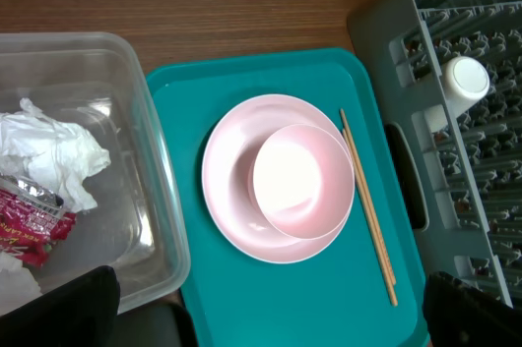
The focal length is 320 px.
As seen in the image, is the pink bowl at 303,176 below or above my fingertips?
above

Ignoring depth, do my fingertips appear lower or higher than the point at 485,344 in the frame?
higher

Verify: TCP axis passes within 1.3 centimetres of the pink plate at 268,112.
no

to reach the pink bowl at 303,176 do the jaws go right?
yes

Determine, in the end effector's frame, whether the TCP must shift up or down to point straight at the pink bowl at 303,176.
down

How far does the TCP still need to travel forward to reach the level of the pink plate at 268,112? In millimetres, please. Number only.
285

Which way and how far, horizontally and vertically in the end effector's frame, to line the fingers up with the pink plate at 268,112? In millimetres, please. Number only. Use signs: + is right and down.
[-5, 28]

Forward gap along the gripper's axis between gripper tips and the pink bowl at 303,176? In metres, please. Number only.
0.266

